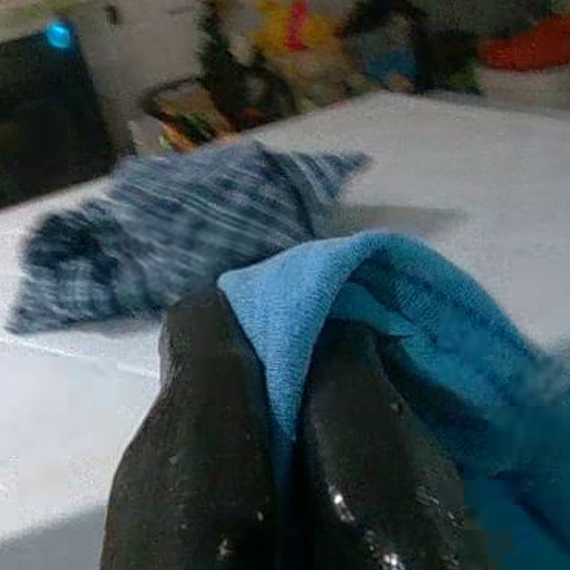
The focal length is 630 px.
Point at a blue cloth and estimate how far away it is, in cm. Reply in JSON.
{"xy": [179, 220], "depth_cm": 41.9}
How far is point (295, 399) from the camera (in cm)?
6.8
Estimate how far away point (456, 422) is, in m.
0.092
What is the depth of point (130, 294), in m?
0.440
